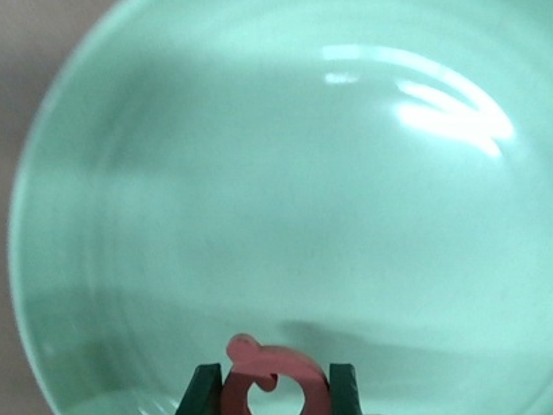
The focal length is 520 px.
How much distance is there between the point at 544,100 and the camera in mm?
147

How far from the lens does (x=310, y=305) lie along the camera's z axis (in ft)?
0.570

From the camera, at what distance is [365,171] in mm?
162

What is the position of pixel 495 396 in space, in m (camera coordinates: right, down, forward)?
(0.074, 0.064, 0.171)

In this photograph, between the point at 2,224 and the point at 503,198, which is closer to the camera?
the point at 503,198

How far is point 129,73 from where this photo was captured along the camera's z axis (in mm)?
150

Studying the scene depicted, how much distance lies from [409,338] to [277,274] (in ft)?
0.161

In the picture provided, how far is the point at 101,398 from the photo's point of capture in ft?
0.567

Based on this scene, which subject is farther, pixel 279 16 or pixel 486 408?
pixel 486 408

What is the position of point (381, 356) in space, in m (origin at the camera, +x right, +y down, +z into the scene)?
(0.036, 0.050, 0.175)

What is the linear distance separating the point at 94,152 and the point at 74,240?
0.029 metres

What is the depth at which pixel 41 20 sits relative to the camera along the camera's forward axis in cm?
16.7

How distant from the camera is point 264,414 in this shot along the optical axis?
180 mm

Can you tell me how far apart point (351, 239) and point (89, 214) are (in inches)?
3.26

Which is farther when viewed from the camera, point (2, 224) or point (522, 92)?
point (2, 224)

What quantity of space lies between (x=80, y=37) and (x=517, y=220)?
150 mm

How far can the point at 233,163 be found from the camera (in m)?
0.166

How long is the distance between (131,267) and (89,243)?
0.050 ft

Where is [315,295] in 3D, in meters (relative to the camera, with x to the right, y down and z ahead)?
(0.013, 0.029, 0.173)

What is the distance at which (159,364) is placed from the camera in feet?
0.593

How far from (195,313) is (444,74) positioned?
0.362ft
